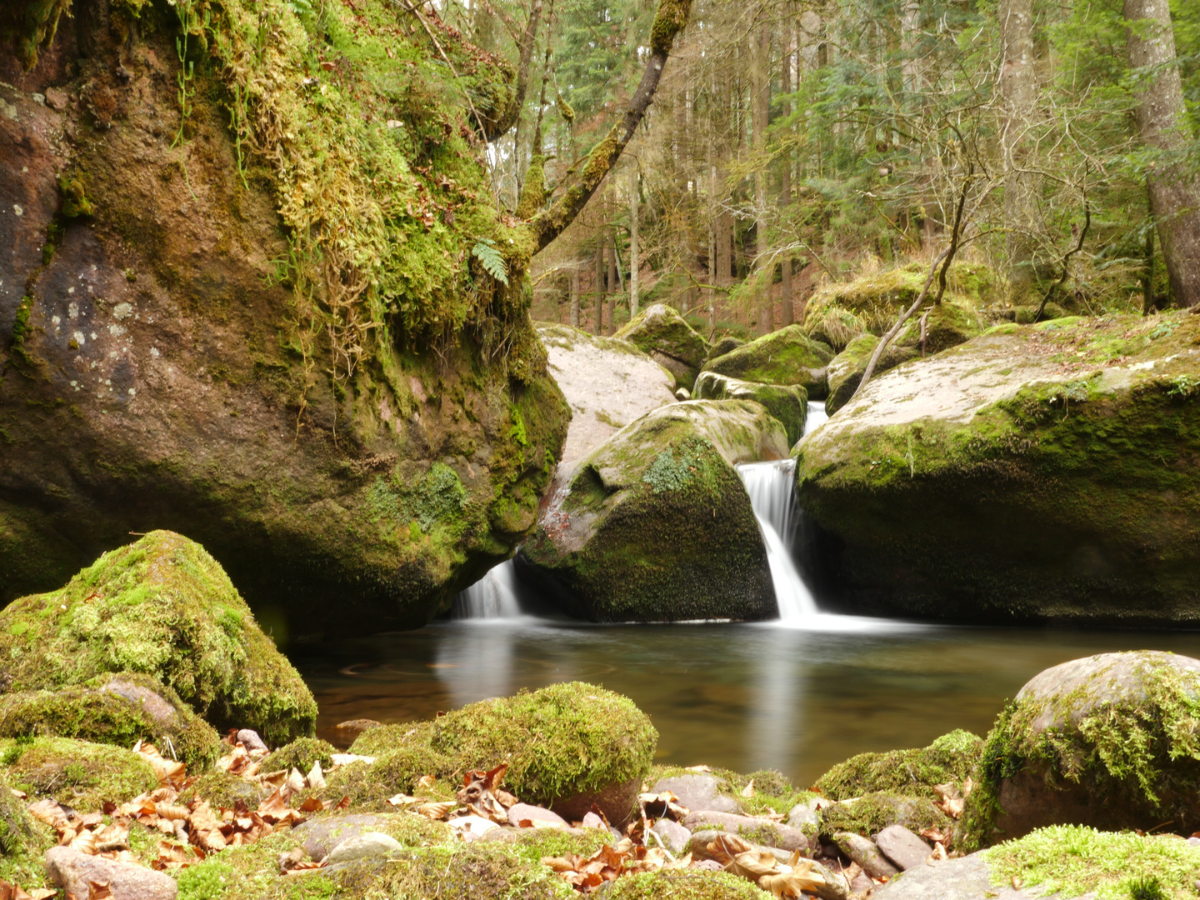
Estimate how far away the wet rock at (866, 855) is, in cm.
292.4
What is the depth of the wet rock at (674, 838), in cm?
291.0
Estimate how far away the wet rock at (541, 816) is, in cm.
280.9
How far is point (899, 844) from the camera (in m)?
2.941
